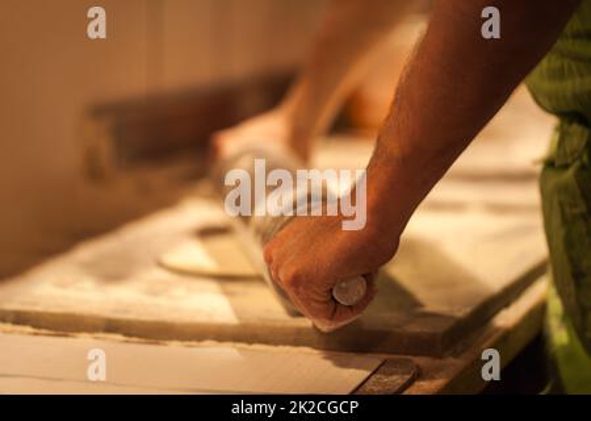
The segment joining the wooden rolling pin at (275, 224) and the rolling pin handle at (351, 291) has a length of 0.2 meters.
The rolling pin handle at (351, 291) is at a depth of 1.2 meters.
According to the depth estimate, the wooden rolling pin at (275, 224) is 1.4 meters from the camera.
